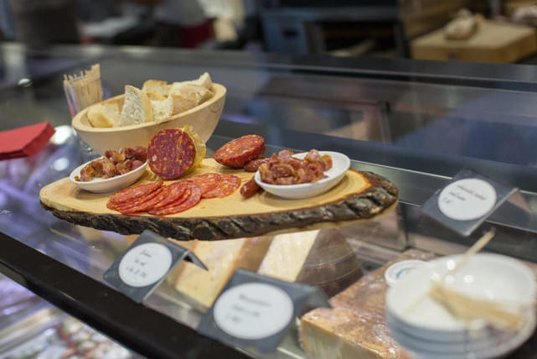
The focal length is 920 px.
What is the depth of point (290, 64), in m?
1.810
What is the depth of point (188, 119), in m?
1.330
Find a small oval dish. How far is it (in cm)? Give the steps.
Pixel: (313, 186)
Opposite edges: (268, 192), (349, 166)
Size in pixels = √((349 - 268)² + (192 - 166)²) = 85 px
Actual size ≈ 10.3 cm
Distance from the camera = focal length × actual size / size in pixels = 920 × 10.3 / 85 = 111.5 cm
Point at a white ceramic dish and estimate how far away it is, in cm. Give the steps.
Pixel: (465, 282)
Opposite edges: (388, 309), (530, 272)
Size in pixels = √((530 - 388)² + (309 - 272)²) = 147 px
Actual size ≈ 13.4 cm
Distance from the camera = focal length × actual size / size in pixels = 920 × 13.4 / 147 = 83.9 cm
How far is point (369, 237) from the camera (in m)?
1.132
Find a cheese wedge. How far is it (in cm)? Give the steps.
Pixel: (312, 260)
Opposite edges: (265, 256), (360, 266)
Size in pixels = √((360 - 265)² + (266 - 256)²) = 96 px
Actual size ≈ 11.6 cm
Distance from the camera = focal length × actual size / size in pixels = 920 × 11.6 / 96 = 111.2 cm
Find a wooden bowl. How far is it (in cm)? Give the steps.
Pixel: (149, 130)
Opposite edges: (80, 137), (221, 111)
Size in pixels = √((221 - 80)² + (137 - 111)²) = 143 px
Actual size ≈ 20.8 cm
Distance from the camera = focal length × actual size / size in pixels = 920 × 20.8 / 143 = 133.8 cm
